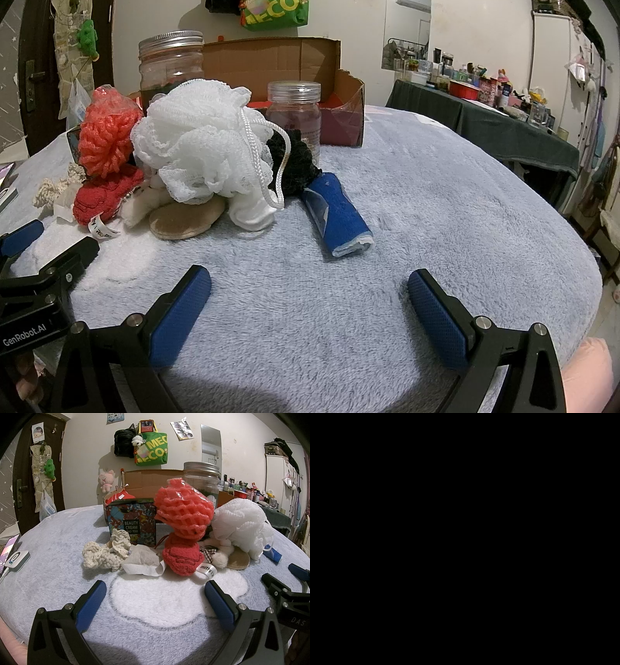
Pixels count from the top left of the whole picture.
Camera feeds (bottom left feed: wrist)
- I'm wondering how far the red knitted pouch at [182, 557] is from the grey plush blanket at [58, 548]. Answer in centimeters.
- 21.1 cm.
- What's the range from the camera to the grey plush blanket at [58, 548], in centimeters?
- 16.5 cm.
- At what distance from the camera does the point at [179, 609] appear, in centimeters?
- 8.7 cm.
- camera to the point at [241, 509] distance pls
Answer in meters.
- 0.109 m.
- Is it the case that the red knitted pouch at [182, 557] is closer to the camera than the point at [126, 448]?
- Yes.
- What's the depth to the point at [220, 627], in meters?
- 0.068 m.
